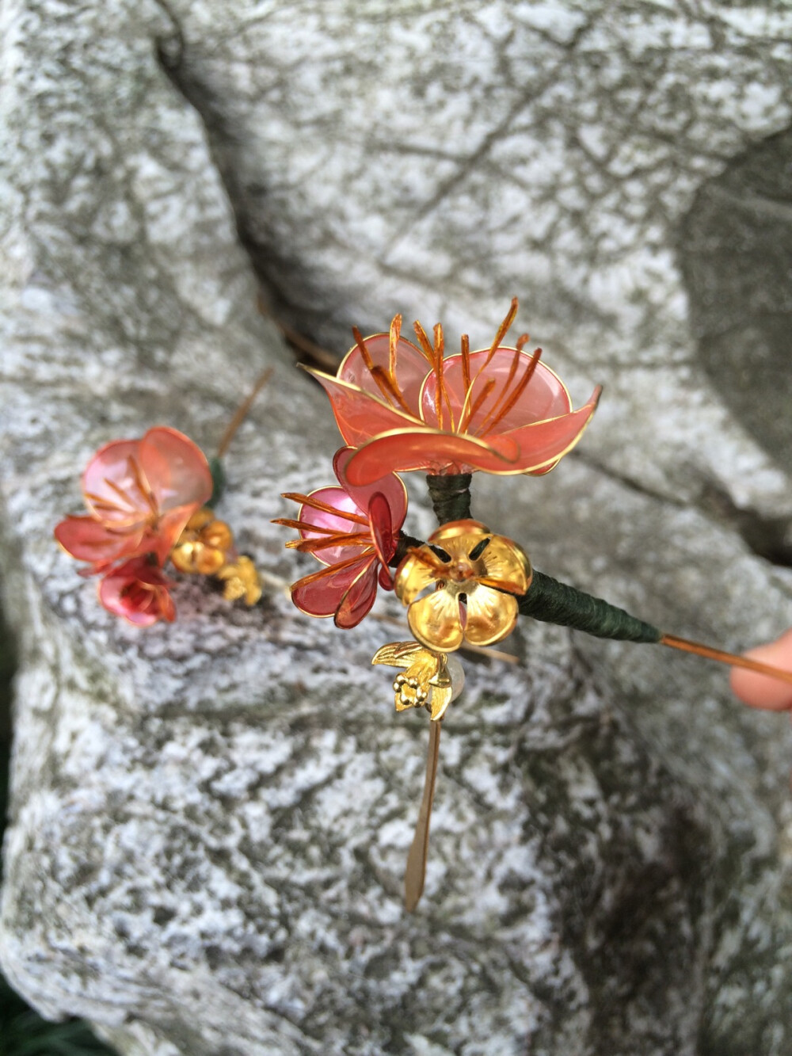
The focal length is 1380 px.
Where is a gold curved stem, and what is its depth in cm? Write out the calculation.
Position in the image: (421, 828)
Opposite edges: (409, 913), (439, 722)
Size in the image = sqrt((439 - 409)^2 + (913 - 722)^2) = 193 px
Real size: about 2.9 cm
Distance from the camera = focal length * real size / size in the image = 1380 * 2.9 / 193 = 20.7 cm
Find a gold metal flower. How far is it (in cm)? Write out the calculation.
Position in the image: (462, 586)
Opposite edges: (411, 630), (515, 543)
Size in the image = sqrt((515 - 411)^2 + (630 - 543)^2) = 136 px
Real size: about 1.8 cm
Distance from the camera = focal length * real size / size in the image = 1380 * 1.8 / 136 = 18.3 cm
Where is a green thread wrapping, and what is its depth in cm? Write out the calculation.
Position in the image: (582, 611)
Opposite edges: (525, 592), (660, 638)
Size in the image = sqrt((660 - 525)^2 + (638 - 592)^2) = 143 px
Real size: about 2.0 cm
Distance from the camera = focal length * real size / size in the image = 1380 * 2.0 / 143 = 19.3 cm
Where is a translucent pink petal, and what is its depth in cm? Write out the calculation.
Position in the image: (430, 454)
Opposite edges: (350, 459), (519, 450)
Size in the image = sqrt((519 - 350)^2 + (459 - 450)^2) = 169 px
Real size: about 2.1 cm
Distance from the camera = focal length * real size / size in the image = 1380 * 2.1 / 169 = 17.1 cm
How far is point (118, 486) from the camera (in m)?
0.247
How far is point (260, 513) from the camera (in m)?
0.259
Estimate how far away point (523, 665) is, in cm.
24.6
